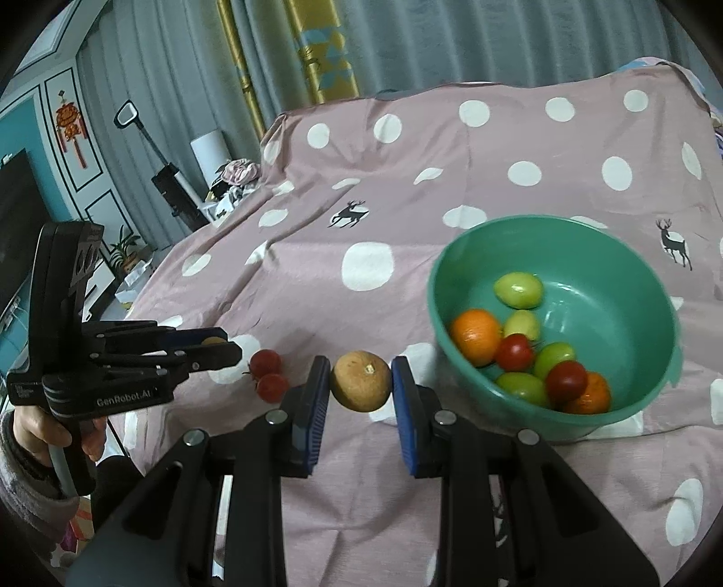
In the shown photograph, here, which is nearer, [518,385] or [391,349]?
[518,385]

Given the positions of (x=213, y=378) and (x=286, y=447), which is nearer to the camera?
(x=286, y=447)

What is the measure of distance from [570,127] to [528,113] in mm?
95

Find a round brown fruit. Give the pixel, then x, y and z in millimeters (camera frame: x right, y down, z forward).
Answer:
(360, 380), at (-1, 34, 107)

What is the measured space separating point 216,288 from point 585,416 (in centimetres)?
47.6

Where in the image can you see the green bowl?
[642, 271]

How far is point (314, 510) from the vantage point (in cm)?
12.5

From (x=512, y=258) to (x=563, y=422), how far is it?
188mm

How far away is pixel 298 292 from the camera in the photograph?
0.351m

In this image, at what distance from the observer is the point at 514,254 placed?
0.247 meters

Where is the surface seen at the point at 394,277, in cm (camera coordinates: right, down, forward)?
(3.6, -2.0, 32.0)

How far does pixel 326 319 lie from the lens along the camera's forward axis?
303mm

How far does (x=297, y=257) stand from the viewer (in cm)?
37.9

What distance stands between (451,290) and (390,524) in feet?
0.604

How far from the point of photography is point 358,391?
105mm

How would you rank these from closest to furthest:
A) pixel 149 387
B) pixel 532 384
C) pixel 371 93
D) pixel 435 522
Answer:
pixel 149 387 < pixel 435 522 < pixel 532 384 < pixel 371 93

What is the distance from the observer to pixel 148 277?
875mm

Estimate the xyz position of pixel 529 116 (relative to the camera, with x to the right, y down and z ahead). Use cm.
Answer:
(34.7, -37.5, 41.2)

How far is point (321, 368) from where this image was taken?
10.8 cm
